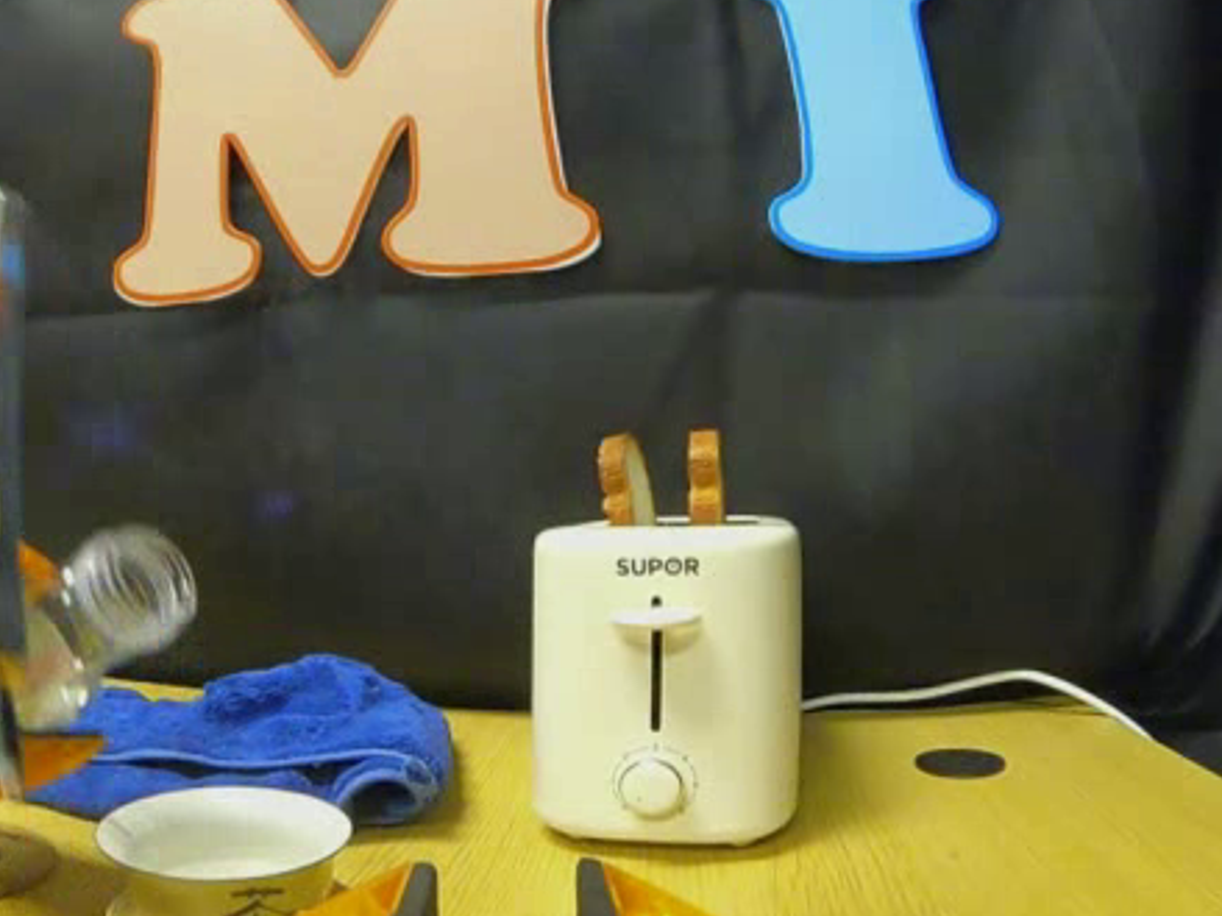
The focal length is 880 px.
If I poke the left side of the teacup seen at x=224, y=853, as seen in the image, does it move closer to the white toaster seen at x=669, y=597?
yes

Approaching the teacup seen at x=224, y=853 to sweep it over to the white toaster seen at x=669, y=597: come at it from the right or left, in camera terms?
left

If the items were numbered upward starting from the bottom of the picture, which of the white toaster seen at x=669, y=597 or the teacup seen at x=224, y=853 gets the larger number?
the white toaster

